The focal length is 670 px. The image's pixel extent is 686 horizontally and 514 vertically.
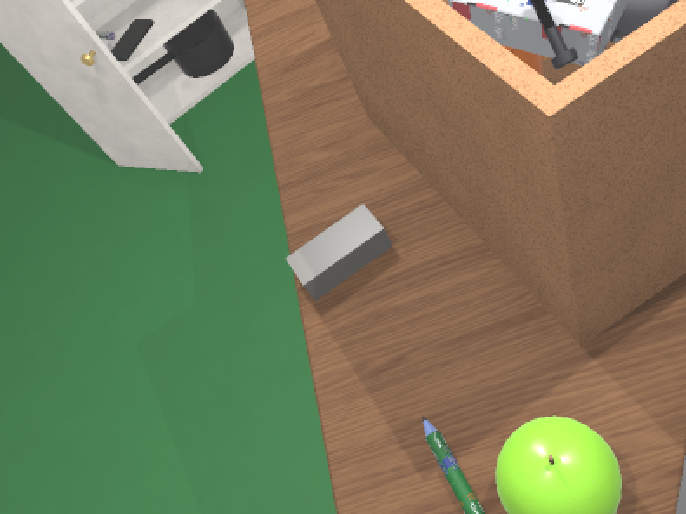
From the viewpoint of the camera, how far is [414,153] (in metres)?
0.542

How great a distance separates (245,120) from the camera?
5.749ft

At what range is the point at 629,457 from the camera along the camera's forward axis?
1.287ft

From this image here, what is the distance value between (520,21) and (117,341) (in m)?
1.279

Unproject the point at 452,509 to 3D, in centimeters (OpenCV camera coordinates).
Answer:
(6.8, 15.7, 41.3)

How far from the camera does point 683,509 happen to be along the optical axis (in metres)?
0.359

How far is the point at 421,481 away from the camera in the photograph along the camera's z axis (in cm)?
42.9

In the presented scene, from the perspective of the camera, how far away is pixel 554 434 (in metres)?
0.356

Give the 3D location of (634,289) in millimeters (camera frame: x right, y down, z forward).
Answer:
(186, 21, 419)

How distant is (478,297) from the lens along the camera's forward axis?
0.486 m

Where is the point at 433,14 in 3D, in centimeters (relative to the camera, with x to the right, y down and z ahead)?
(4.4, -11.8, 32.7)

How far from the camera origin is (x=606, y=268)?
381 millimetres

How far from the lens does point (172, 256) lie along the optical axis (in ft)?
5.177
